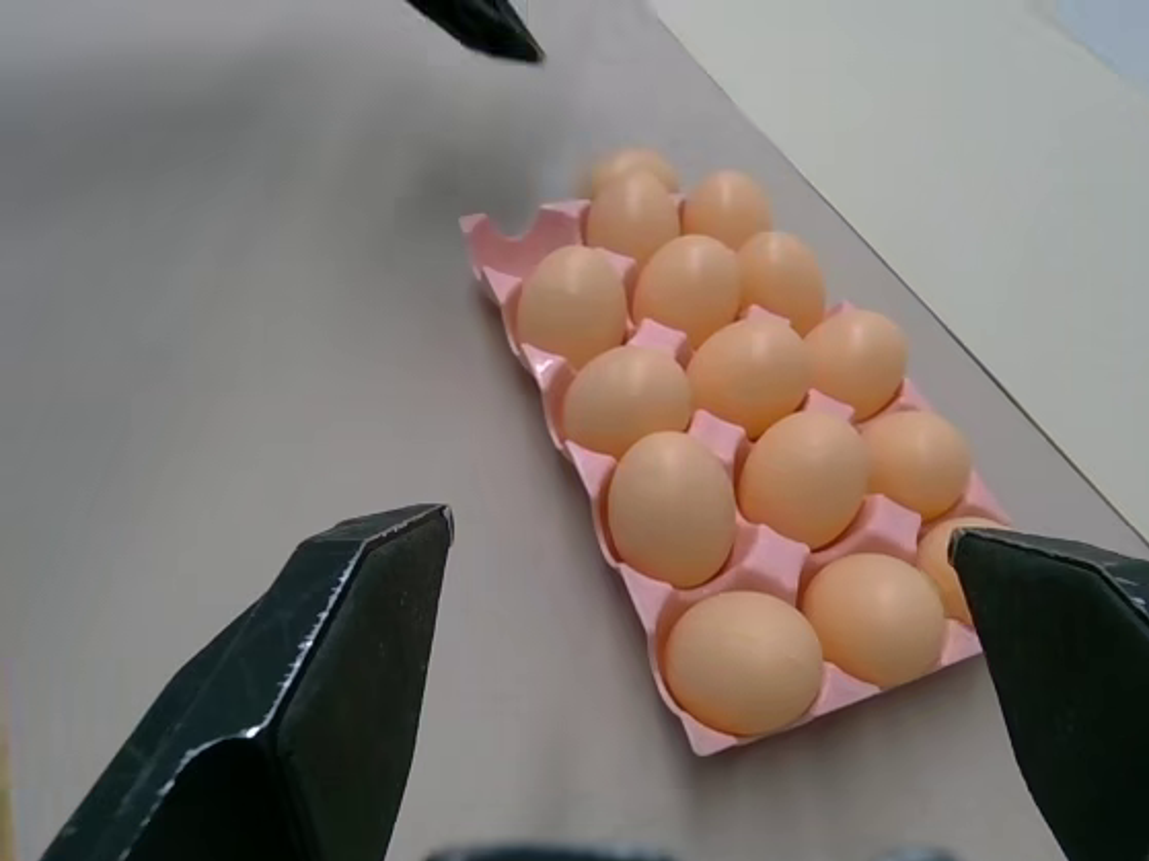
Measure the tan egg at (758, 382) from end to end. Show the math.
Real size: about 3.8 cm
Edges: (713, 337), (788, 412)
Apparent size = sqrt((788 - 713)^2 + (412 - 337)^2) = 106 px
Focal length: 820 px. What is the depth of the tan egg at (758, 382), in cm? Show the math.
Distance = focal length * real size / apparent size = 820 * 3.8 / 106 = 29.4 cm
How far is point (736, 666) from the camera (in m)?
0.213
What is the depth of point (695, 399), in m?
0.278
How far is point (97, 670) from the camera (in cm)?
21.6
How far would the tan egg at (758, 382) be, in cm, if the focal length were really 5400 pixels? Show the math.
Distance = focal length * real size / apparent size = 5400 * 3.8 / 106 = 193.6 cm
